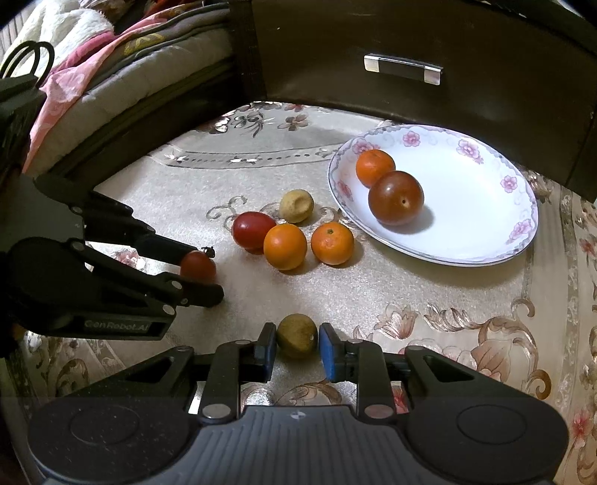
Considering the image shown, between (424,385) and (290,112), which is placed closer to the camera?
(424,385)

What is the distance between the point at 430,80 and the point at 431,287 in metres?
0.224

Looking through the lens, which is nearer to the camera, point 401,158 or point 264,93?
point 401,158

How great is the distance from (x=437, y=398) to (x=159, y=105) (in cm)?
44.8

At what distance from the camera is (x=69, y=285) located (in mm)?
86

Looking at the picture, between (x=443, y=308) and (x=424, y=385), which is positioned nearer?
(x=424, y=385)

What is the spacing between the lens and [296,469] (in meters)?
0.040

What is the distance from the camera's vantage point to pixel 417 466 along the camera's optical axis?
0.124ft

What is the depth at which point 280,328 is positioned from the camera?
5.54 inches

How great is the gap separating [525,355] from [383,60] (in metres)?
0.312

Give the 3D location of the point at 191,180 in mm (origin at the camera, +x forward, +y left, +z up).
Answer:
(292, 125, 96)

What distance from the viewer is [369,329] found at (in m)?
0.168

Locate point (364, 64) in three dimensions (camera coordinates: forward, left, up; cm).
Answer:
(27.0, -7.9, 24.4)

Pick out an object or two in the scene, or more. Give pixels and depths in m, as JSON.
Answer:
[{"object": "olive-brown fruit", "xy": [297, 336], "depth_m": 0.136}, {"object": "dark tomato", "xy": [396, 198], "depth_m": 0.180}, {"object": "flowered plate", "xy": [485, 179], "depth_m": 0.215}]

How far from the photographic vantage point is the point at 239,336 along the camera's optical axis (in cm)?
17.7

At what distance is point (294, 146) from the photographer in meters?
0.306

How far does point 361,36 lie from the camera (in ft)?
0.784

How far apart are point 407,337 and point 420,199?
0.315ft
